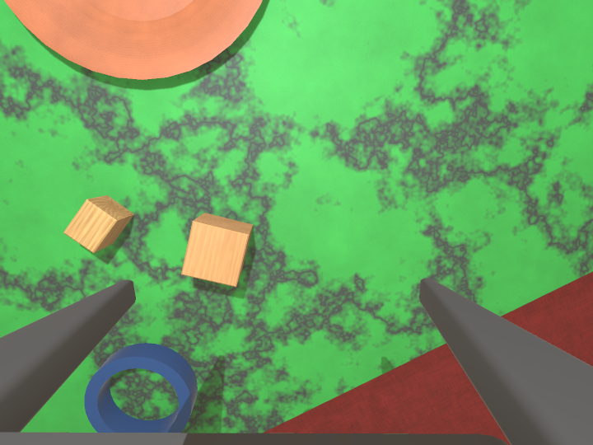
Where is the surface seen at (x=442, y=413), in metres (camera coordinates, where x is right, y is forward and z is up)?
(0.593, 1.365, -0.773)

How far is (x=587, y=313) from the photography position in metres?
1.32

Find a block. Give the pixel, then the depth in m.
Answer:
(217, 249), 0.275 m

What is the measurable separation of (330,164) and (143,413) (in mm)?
318

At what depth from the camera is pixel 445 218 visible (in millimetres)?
329

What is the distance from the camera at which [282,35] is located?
11.49 inches

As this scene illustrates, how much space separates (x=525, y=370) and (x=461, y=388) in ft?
5.09

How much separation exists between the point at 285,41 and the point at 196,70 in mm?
81

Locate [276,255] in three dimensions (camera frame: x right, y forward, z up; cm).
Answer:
(-2.0, 32.7, -3.2)

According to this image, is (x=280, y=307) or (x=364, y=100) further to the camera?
(x=280, y=307)

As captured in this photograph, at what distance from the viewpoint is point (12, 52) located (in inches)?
11.15

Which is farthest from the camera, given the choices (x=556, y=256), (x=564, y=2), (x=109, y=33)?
(x=556, y=256)

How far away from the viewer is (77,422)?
0.35 m

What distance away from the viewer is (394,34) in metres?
0.30

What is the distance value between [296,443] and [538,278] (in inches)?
15.52

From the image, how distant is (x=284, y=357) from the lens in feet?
1.14

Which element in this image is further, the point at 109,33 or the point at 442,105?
the point at 442,105

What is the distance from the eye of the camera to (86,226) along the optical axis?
27.6 centimetres
